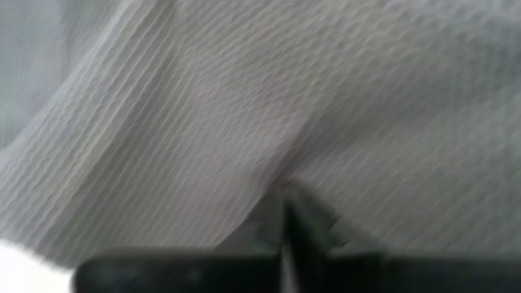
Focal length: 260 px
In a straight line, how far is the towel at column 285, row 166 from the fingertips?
1.2 centimeters
